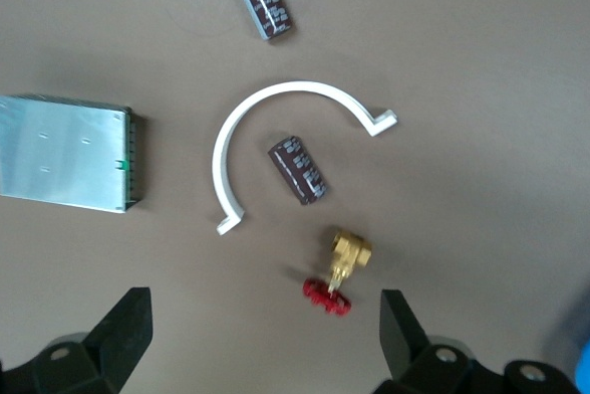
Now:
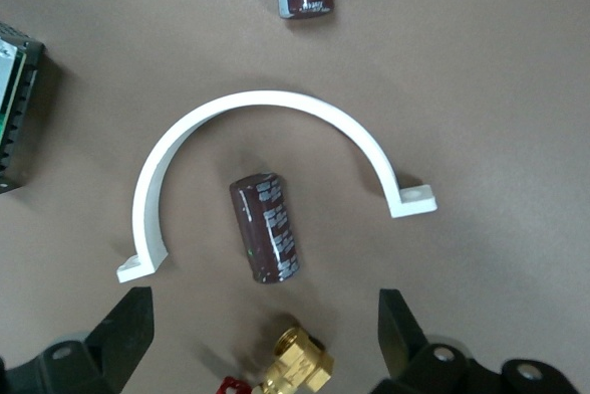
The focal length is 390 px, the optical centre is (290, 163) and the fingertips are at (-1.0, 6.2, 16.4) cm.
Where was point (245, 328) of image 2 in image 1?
[308, 243]
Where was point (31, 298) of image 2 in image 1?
[169, 267]
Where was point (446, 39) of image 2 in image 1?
[368, 16]
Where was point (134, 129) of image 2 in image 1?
[199, 139]
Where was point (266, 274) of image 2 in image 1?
[308, 199]
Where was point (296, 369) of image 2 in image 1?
[348, 254]
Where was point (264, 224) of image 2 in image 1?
[295, 166]
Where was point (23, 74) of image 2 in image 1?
[129, 127]
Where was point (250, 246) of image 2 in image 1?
[291, 184]
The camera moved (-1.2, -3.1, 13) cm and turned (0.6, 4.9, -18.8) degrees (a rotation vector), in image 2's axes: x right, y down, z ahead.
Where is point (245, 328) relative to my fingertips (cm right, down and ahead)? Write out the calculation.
Match in image 1: (308, 243)
Lens distortion: small
Corrected for the turn = (308, 243) rotated by (-0.6, -4.9, 18.8) degrees = (248, 244)
Shift in y = 244 − 328 = -84 px
Pixels from centre = 244 − 163 = 81 px
Depth = (focal length × move down − pixels from centre × move ahead) ÷ shift = (390 × (-3.1) − 81 × 13) ÷ (-84) = (-1209 − 1053) ÷ (-84) = -2262 ÷ (-84) = 26.9 cm
Right of the camera = (x − centre x) × depth ÷ focal length = (245 − 290) × 26.9 ÷ 390 = -3.1 cm
Down from the camera = (y − centre y) × depth ÷ focal length = (328 − 163) × 26.9 ÷ 390 = 11.4 cm
Offset = (right, down, depth) − fingertips = (-3.1, 11.4, 26.9) − (-1.0, 6.2, 16.4) = (-2.1, 5.2, 10.5) cm
Between the fingers? no
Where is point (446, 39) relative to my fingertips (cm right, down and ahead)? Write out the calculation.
Match in image 1: (368, 16)
Lens distortion: small
Corrected for the turn = (368, 16) rotated by (-0.6, -4.9, 18.8) degrees = (376, 50)
Shift in x = 376 − 446 = -70 px
Pixels from centre = 376 − 290 = 86 px
Depth = (focal length × move right − pixels from centre × move ahead) ÷ shift = (390 × (-1.2) − 86 × 13) ÷ (-70) = (-468 − 1118) ÷ (-70) = -1586 ÷ (-70) = 22.7 cm
Right of the camera = (x − centre x) × depth ÷ focal length = (446 − 290) × 22.7 ÷ 390 = 9.1 cm
Down from the camera = (y − centre y) × depth ÷ focal length = (39 − 163) × 22.7 ÷ 390 = -7.2 cm
Offset = (right, down, depth) − fingertips = (9.1, -7.2, 22.7) − (-1.0, 6.2, 16.4) = (10.1, -13.4, 6.3) cm
Between the fingers? no
